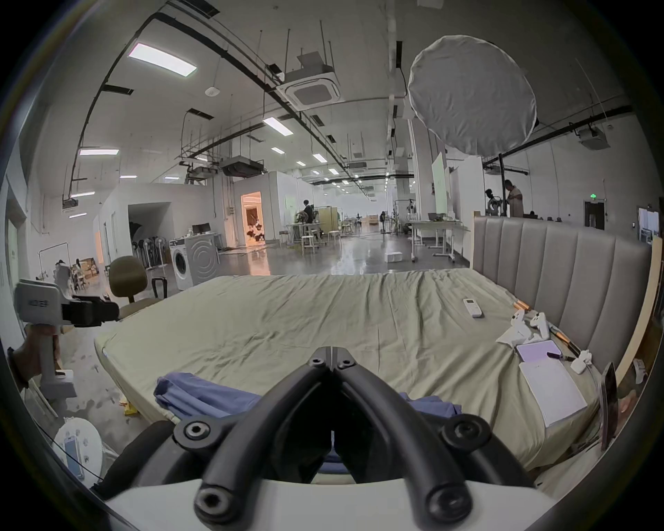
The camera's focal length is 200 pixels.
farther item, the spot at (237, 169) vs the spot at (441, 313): The spot at (237, 169).
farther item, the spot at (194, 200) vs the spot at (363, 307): The spot at (194, 200).
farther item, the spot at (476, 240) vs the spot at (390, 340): The spot at (476, 240).
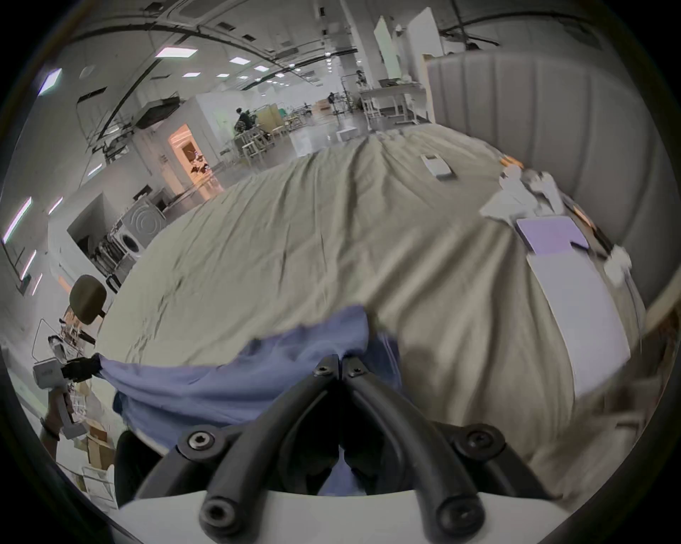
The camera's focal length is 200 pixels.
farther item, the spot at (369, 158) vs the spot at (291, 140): The spot at (291, 140).
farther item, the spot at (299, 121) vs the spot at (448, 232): The spot at (299, 121).
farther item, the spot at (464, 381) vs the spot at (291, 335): The spot at (291, 335).
